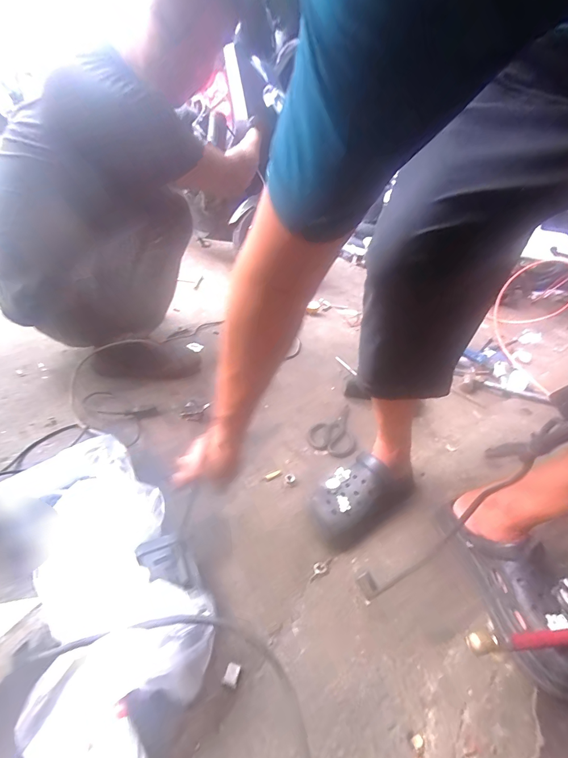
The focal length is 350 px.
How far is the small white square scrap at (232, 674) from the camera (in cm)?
39.8
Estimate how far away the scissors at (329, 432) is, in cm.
82.2
